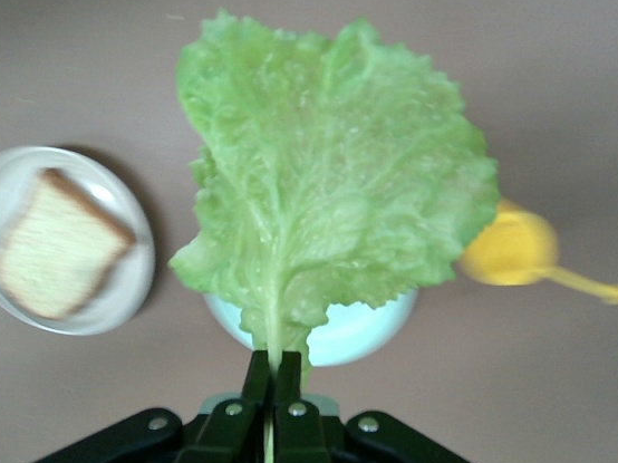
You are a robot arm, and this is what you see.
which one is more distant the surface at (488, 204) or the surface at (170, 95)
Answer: the surface at (170, 95)
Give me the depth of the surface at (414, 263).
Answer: 14.0 cm
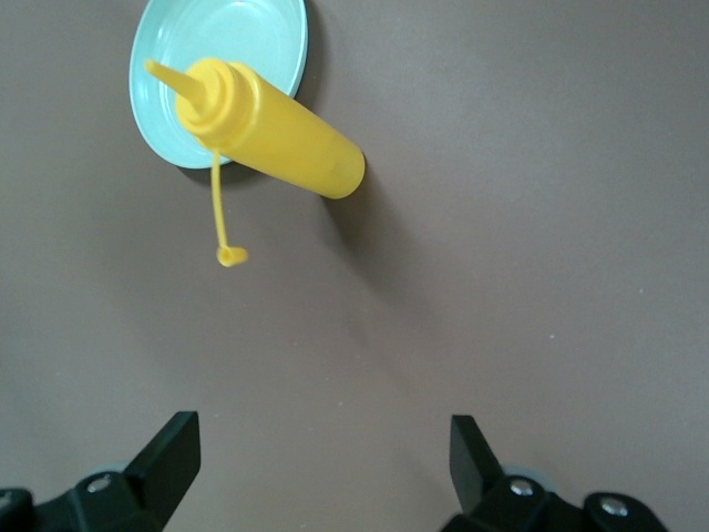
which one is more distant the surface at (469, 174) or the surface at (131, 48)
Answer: the surface at (131, 48)
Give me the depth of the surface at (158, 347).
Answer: 41.8 cm
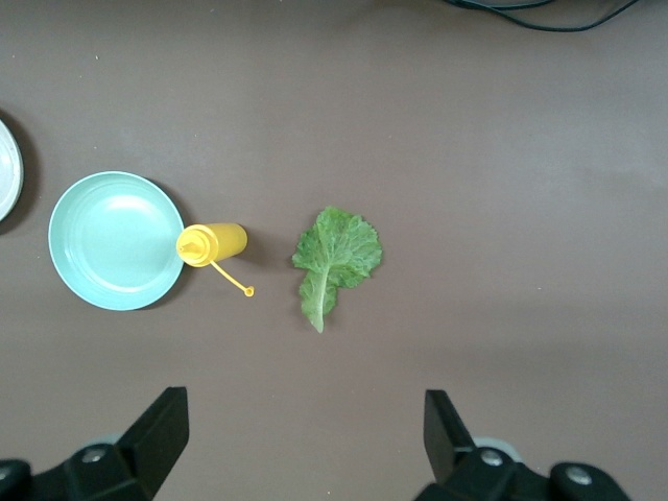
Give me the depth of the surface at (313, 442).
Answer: 61.9 cm
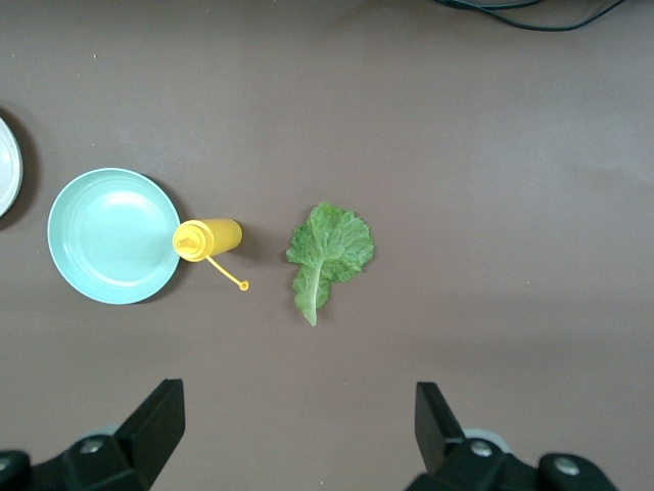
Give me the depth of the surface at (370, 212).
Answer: 58.3 cm
